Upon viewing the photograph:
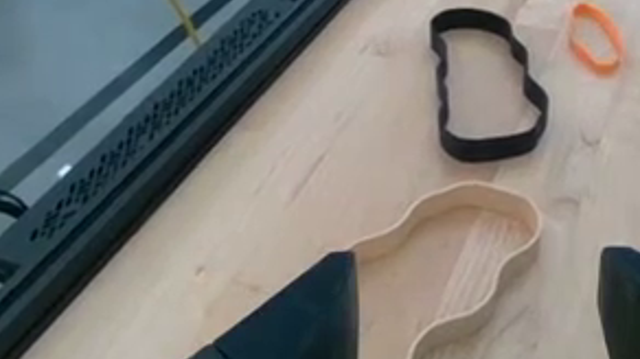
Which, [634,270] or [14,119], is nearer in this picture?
[634,270]

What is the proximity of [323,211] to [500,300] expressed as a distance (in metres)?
0.101

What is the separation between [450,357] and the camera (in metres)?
0.287

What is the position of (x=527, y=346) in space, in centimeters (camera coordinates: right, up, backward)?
(8.5, -6.9, -28.5)

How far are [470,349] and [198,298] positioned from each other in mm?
123

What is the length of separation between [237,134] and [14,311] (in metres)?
0.149

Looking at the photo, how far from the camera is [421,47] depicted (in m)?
0.458

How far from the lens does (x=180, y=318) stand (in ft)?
1.056

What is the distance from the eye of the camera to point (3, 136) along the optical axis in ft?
6.155

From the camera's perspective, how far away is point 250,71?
0.433 metres

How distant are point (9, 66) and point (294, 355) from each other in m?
2.251

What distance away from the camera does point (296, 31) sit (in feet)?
1.528

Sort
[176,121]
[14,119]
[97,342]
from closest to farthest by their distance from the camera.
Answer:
1. [97,342]
2. [176,121]
3. [14,119]

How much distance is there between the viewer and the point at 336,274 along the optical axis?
96 mm

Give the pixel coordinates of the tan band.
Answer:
(448,261)

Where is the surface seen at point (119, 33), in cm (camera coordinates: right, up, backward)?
(-59.2, 43.8, -219.4)

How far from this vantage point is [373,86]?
1.414 ft

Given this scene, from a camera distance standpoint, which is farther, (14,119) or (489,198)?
(14,119)
